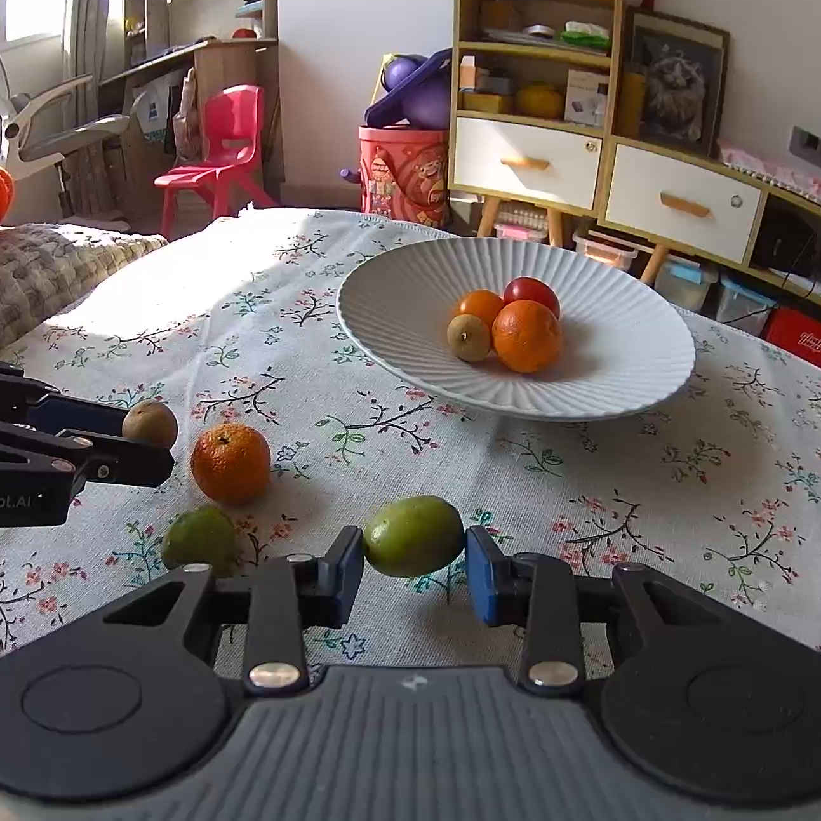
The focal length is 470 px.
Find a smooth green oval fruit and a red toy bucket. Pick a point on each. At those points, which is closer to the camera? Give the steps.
Smooth green oval fruit: pixel (414, 535), depth ~ 12.9 cm
Red toy bucket: pixel (404, 163), depth ~ 109.4 cm
Comparison: 12.9 < 109.4
Answer: smooth green oval fruit
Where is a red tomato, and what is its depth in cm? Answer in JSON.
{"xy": [520, 289], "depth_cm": 27.4}
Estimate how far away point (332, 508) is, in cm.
19.6
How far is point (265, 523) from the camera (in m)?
0.189
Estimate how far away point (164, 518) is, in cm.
18.7
